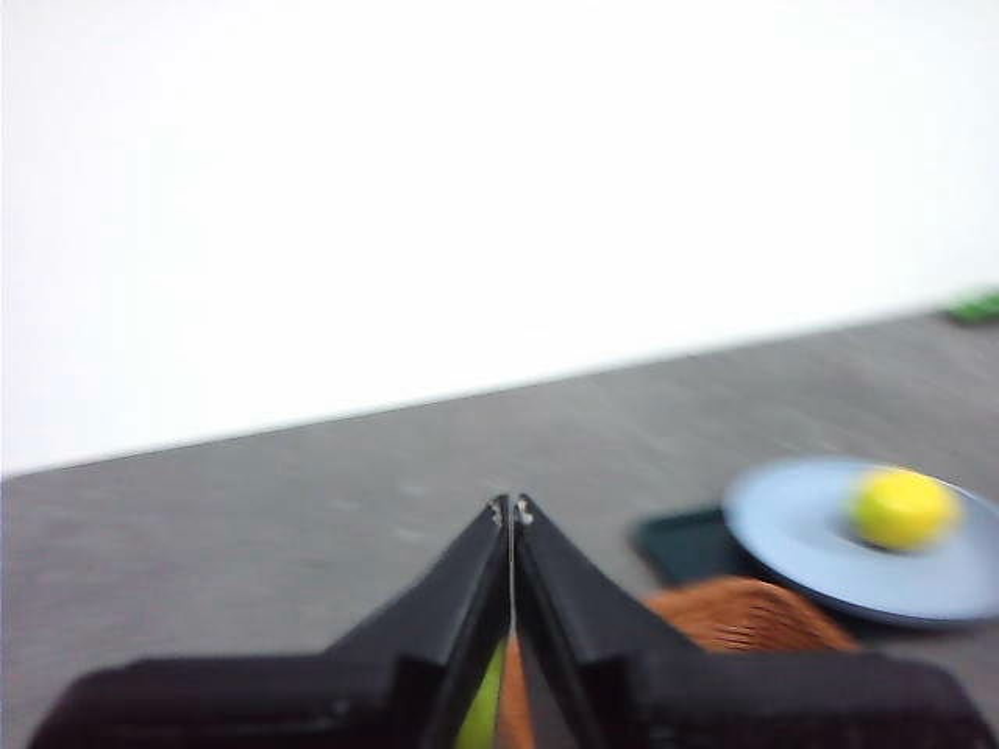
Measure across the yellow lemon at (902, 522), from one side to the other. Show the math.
Physical size ≈ 6.0 cm
Opposite edges: (894, 549), (919, 473)
Apparent size = √((919 - 894)² + (549 - 473)²) = 80 px
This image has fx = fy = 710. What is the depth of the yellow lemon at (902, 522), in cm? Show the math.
Depth = focal length × physical size / apparent size = 710 × 6.0 / 80 = 53.2 cm
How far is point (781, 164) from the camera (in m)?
0.86
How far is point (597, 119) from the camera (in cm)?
78.9
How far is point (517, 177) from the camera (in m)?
0.78
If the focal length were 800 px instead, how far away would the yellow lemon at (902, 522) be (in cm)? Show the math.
Depth = focal length × physical size / apparent size = 800 × 6.0 / 80 = 60.0 cm
